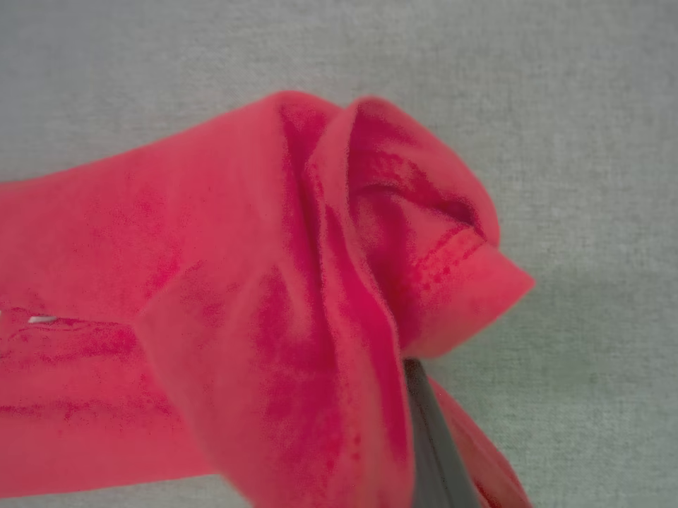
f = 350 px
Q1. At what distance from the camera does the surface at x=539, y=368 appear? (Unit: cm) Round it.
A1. 13 cm.

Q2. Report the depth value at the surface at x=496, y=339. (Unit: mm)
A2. 128 mm.

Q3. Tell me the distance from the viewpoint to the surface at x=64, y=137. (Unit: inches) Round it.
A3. 7 in.

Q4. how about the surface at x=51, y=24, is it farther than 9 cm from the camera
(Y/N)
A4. Y.

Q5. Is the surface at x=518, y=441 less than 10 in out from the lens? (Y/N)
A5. Y.

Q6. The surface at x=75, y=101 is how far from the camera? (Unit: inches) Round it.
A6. 7 in.

